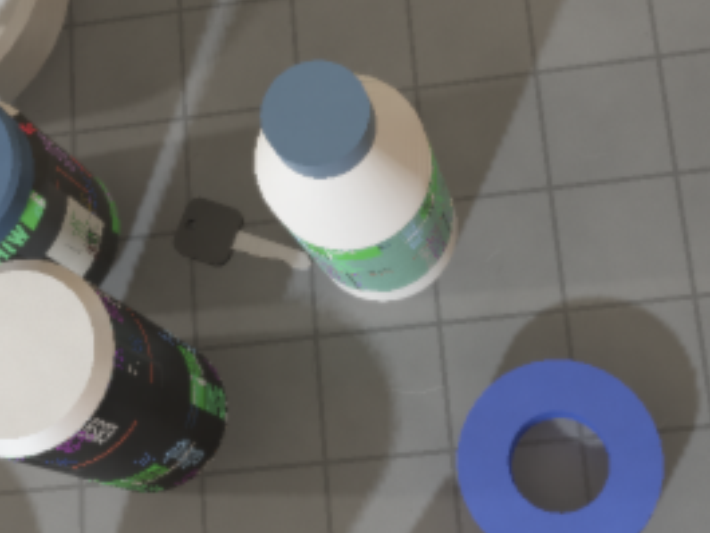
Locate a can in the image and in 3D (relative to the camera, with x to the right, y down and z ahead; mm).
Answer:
(71,381), at (-74, 30, 400)

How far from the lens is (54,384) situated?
0.401 metres

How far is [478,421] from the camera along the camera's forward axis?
1.629 feet

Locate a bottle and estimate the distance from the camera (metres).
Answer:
(355, 180), 0.423 metres

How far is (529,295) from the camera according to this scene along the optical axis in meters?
0.522

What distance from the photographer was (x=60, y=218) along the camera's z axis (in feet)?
1.598
